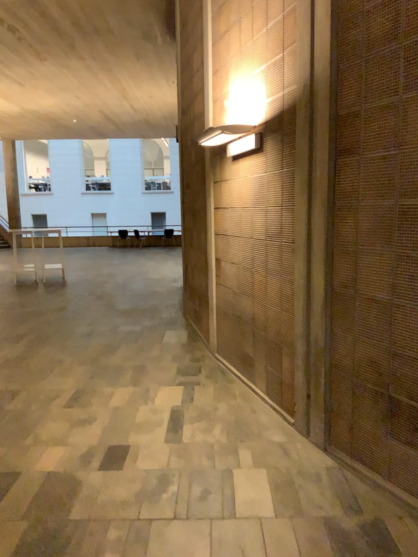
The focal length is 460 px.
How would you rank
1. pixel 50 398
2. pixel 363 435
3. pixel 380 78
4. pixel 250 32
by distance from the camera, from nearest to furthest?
1. pixel 380 78
2. pixel 363 435
3. pixel 250 32
4. pixel 50 398

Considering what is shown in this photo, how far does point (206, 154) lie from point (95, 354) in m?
2.42

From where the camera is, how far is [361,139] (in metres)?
2.49

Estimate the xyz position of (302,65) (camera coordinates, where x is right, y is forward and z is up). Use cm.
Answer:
(58, 289, 132)

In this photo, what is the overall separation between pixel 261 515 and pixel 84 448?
1.28 meters

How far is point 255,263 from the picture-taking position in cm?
378

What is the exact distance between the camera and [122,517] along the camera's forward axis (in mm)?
2355

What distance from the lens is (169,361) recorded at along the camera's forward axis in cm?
474

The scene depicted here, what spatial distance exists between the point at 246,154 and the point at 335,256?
4.65 ft

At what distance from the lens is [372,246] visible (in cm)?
248

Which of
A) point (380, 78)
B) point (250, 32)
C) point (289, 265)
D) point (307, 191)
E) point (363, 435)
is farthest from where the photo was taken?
point (250, 32)

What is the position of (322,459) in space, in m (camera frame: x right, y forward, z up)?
(0.69, 2.86, -1.13)

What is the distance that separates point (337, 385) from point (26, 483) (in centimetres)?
191

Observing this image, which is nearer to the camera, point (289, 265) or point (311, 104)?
point (311, 104)

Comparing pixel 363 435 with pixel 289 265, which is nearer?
pixel 363 435

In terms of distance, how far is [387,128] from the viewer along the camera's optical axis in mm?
2326

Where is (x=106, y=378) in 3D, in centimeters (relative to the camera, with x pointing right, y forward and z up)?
(-95, 428, -94)

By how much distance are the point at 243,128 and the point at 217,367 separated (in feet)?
7.58

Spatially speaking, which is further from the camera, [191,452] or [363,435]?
[191,452]

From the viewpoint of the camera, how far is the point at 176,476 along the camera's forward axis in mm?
2707

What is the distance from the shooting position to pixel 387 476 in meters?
2.50

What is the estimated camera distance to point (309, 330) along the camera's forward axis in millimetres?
2979

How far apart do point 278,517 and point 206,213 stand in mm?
3201
